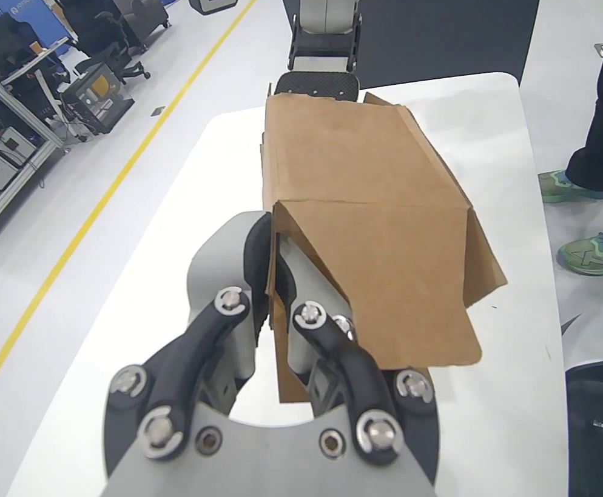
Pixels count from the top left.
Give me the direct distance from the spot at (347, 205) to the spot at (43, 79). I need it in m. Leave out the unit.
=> 3.357
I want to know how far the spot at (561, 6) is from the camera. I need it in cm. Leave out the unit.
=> 161.9
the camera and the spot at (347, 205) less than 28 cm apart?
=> Yes
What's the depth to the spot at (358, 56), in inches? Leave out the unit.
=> 40.3
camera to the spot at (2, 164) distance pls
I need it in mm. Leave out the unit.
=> 2042
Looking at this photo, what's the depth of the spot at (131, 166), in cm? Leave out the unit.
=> 196.9
